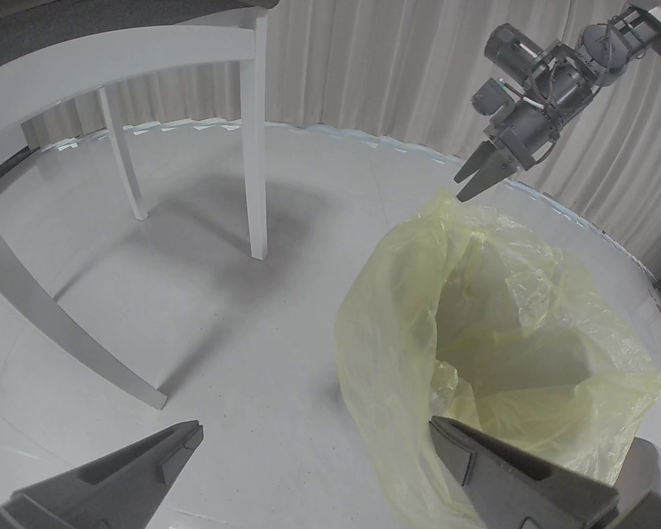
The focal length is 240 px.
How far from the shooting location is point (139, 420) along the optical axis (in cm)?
23.6

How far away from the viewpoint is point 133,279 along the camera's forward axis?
404 mm

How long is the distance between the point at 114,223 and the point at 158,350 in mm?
446

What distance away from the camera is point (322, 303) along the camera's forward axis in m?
0.45

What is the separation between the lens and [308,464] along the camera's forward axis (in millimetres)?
249

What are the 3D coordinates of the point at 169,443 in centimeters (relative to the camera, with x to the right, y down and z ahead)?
(-5.5, 5.9, 5.7)

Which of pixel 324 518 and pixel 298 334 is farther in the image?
pixel 298 334

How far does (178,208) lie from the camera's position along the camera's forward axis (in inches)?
23.21

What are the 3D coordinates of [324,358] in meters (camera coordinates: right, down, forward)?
(-0.008, 0.149, 0.367)

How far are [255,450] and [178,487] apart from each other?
117mm

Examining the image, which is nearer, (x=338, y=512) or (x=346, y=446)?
(x=338, y=512)

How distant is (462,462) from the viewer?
57mm

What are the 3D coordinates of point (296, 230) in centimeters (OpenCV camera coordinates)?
(-8.0, -8.3, 58.6)

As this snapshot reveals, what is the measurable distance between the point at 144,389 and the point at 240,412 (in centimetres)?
13.4

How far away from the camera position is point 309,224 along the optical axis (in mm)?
611

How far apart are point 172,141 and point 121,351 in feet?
3.63

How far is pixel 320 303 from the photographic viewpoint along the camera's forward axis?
44.4 cm

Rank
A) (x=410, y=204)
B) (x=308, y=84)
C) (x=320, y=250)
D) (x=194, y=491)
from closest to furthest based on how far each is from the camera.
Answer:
(x=194, y=491) < (x=320, y=250) < (x=410, y=204) < (x=308, y=84)

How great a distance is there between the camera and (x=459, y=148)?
4.257 ft

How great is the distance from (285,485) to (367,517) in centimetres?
11.7

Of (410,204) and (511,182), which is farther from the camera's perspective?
(511,182)

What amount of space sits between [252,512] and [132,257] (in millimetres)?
542

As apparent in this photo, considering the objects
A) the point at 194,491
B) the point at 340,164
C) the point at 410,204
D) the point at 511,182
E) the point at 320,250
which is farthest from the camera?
the point at 511,182
